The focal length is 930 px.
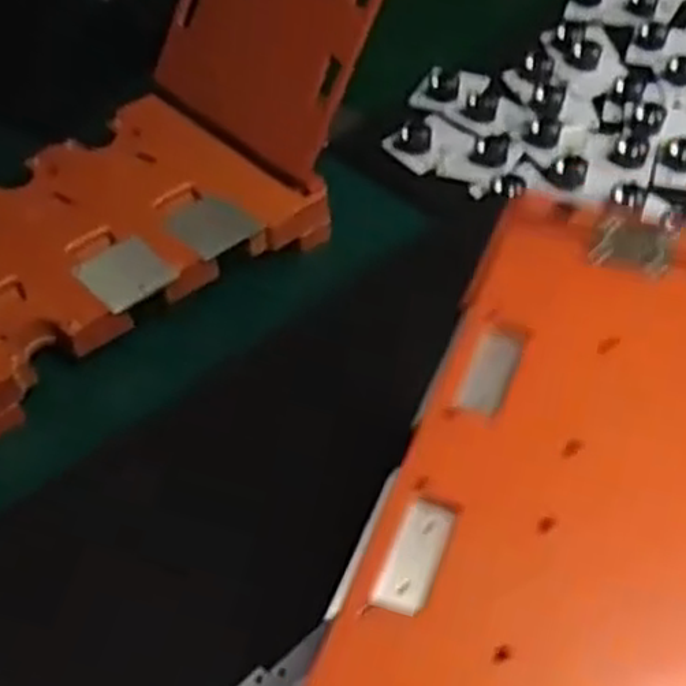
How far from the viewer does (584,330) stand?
0.863 feet

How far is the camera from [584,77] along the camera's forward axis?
0.669m

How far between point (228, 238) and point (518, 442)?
1.159ft

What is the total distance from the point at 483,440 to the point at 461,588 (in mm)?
43

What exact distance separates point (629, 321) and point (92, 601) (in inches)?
13.32

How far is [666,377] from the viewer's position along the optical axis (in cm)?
25.3

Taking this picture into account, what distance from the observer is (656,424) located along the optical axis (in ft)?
0.804

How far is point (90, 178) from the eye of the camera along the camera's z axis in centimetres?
60.7

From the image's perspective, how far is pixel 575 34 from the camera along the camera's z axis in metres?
0.686

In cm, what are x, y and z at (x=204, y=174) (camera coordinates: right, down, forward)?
(-8.4, -10.1, 60.0)

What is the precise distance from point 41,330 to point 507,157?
0.308 m

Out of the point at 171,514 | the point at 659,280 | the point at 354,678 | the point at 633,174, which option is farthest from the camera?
the point at 633,174

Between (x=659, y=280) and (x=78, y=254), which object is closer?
(x=659, y=280)

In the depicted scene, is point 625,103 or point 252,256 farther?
point 625,103

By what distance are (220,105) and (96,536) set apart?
0.291 m

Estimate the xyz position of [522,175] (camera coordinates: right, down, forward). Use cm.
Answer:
(11.5, -10.4, 59.6)

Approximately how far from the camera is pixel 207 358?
1.801ft

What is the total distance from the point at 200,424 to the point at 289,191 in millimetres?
151

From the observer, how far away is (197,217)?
22.83 inches

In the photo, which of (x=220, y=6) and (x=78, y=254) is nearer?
(x=78, y=254)

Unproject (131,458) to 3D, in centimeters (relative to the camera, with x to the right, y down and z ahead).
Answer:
(-11.2, 6.3, 50.5)

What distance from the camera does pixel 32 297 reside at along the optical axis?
53.2cm

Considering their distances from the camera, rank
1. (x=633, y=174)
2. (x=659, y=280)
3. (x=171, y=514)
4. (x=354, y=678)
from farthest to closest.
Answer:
(x=633, y=174) > (x=171, y=514) > (x=659, y=280) > (x=354, y=678)
